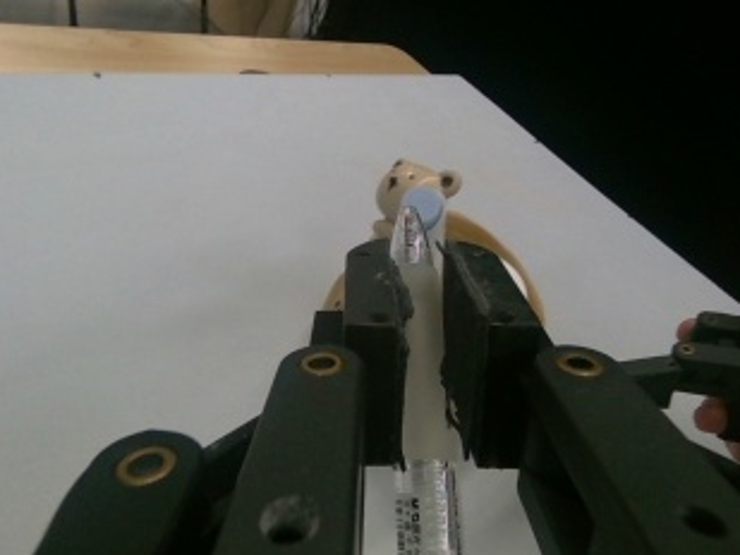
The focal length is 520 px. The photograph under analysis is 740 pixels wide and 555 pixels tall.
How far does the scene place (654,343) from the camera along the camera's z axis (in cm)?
36.6

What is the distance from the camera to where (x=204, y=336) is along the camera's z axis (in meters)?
0.232

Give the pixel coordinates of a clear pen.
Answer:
(415,288)

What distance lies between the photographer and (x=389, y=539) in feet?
0.655

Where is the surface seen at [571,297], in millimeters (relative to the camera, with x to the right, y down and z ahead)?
(141, 14, 366)

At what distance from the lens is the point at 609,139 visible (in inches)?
40.27

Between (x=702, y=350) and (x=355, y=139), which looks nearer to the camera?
(x=702, y=350)

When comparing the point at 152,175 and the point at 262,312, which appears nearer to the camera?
the point at 262,312

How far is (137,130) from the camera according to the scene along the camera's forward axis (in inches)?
12.39

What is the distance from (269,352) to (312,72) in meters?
0.352

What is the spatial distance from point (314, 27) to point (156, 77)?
1474 mm

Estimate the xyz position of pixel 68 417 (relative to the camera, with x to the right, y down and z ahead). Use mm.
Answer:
(-109, 51, 186)

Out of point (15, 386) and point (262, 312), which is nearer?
point (15, 386)

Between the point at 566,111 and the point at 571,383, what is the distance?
113.0 cm

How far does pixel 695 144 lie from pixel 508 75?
0.409 meters

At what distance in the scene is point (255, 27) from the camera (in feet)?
5.693

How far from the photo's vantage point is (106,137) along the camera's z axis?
0.981 ft

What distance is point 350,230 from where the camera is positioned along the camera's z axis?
325mm
